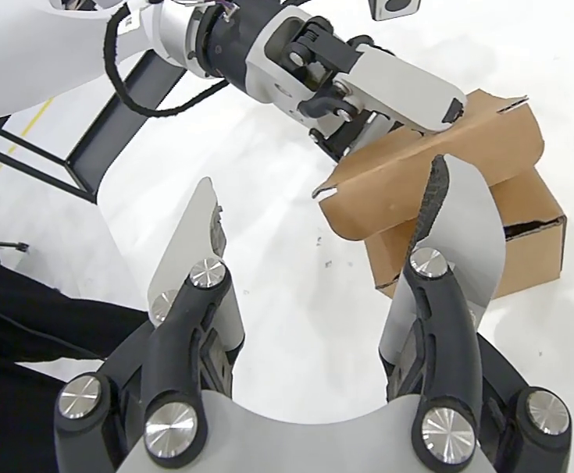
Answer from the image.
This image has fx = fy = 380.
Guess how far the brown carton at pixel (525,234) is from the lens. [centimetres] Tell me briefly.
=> The brown carton at pixel (525,234) appears at a camera distance of 15.2 centimetres.
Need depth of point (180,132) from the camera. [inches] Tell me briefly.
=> Point (180,132) lies at roughly 18.0 inches from the camera.
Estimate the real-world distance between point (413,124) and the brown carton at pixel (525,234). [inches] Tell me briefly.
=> Measured in 3D, the distance from point (413,124) to the brown carton at pixel (525,234) is 2.7 inches.
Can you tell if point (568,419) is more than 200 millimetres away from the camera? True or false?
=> False
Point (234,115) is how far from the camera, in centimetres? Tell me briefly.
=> The range from the camera to point (234,115) is 41.2 centimetres.
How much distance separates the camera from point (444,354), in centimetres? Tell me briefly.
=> The camera sees point (444,354) at a depth of 7.1 centimetres.
